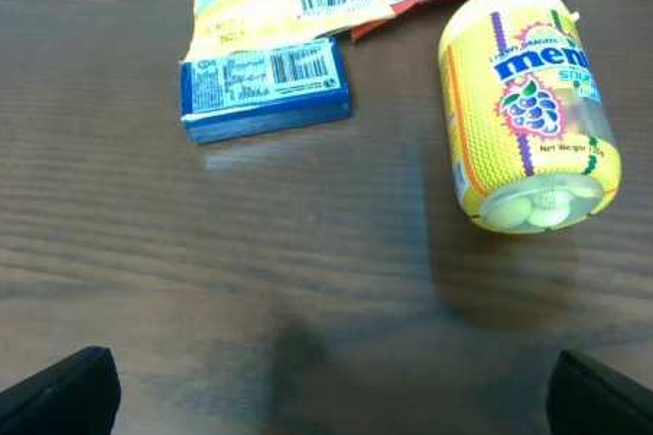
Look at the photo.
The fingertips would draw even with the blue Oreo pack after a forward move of 5.7 inches.
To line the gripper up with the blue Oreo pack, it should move 1.1 inches to the left and 1.0 inches up.
